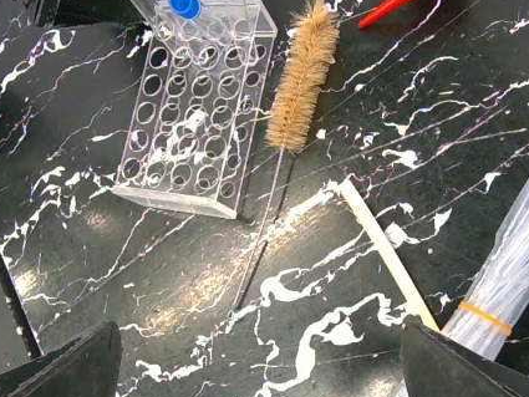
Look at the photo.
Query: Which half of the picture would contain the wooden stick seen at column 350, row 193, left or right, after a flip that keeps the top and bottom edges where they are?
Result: Left.
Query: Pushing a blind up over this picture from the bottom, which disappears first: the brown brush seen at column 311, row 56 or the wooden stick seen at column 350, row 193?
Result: The wooden stick.
